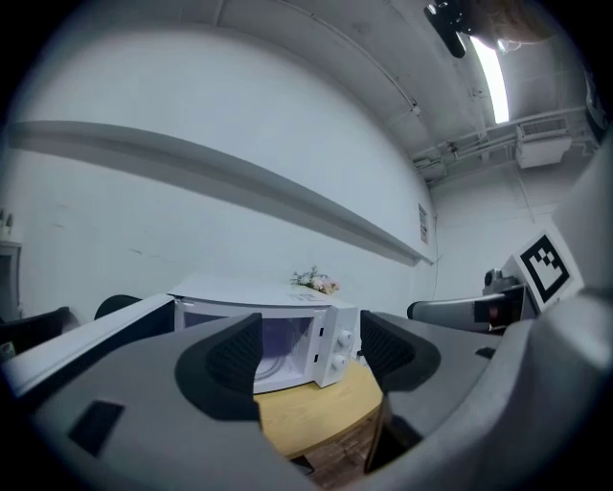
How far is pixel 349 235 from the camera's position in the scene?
3.545 feet

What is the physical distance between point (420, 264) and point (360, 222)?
5.106ft

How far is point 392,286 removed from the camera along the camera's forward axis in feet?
4.560

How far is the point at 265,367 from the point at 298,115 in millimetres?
1238

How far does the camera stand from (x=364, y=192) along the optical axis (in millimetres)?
1000

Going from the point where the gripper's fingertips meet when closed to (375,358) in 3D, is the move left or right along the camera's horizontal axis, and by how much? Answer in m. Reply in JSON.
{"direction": "right", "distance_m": 0.031}

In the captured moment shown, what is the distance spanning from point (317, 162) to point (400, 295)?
5.500ft

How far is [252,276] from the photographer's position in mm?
686

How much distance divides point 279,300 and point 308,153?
0.787 m

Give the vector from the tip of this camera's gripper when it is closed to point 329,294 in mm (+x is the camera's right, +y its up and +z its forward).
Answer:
(77, -163, 477)

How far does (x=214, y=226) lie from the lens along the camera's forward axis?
611 mm

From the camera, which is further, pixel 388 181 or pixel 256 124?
pixel 388 181

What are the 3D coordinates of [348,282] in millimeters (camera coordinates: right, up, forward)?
(292, -287, 1032)

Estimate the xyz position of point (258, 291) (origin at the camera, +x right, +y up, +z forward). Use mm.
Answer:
(-140, -132, 379)

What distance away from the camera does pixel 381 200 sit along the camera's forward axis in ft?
3.705

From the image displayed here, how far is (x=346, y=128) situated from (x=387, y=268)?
1.345 metres

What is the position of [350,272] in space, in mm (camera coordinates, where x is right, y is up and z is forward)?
(310, -219, 1052)

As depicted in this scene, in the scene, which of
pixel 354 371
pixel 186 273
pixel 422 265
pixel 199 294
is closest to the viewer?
pixel 199 294

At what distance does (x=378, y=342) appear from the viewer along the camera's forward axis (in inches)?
2.56

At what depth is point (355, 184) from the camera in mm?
953

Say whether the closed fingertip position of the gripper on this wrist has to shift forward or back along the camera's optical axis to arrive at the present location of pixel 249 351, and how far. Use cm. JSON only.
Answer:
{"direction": "back", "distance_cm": 4.3}

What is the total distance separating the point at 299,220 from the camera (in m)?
0.863

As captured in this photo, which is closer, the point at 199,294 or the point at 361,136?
the point at 199,294

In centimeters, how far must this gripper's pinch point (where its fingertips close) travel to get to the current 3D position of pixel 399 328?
6.6

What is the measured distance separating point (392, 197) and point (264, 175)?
120.1 cm

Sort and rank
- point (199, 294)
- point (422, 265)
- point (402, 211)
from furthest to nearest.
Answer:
point (422, 265) > point (402, 211) > point (199, 294)

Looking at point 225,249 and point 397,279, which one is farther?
point 397,279
